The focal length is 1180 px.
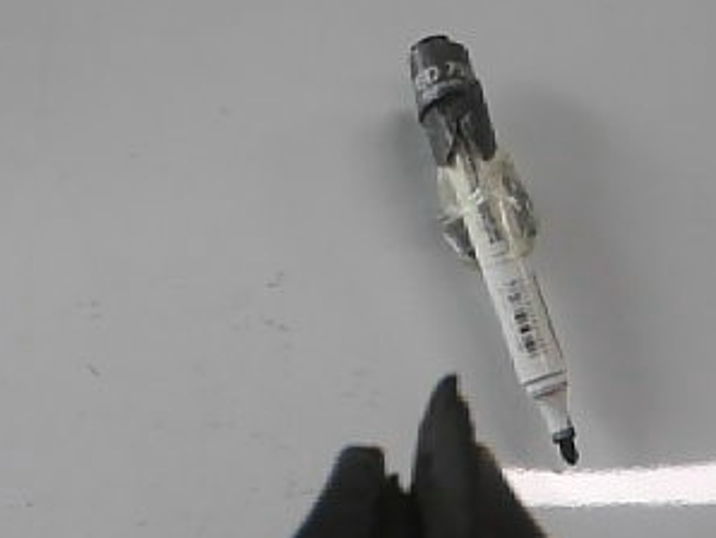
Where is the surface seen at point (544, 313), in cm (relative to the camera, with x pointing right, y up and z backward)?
(5.7, -1.4, -35.7)

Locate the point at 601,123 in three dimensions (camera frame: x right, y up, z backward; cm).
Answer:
(8.1, 4.8, -38.8)

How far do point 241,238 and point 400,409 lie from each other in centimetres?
7.6

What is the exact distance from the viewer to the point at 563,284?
37.7cm

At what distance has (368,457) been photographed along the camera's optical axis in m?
0.13

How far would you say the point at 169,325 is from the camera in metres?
0.38

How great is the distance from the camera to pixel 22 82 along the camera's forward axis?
0.40m

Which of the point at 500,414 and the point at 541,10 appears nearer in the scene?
the point at 500,414

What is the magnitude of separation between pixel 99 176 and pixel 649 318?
0.18 metres

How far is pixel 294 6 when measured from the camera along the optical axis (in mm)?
403

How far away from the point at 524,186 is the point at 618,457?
0.304 feet

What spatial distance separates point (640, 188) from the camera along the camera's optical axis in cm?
38.2

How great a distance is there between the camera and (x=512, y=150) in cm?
38.8

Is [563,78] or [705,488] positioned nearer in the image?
[705,488]

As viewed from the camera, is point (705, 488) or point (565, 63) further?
point (565, 63)

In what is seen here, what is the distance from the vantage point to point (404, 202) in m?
0.39

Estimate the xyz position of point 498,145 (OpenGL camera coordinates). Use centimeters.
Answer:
(4.4, 3.9, -36.5)

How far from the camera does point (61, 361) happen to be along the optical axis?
381mm

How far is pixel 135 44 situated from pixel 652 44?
0.17m

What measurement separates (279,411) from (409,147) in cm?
9.6

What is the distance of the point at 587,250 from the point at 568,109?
0.05 m
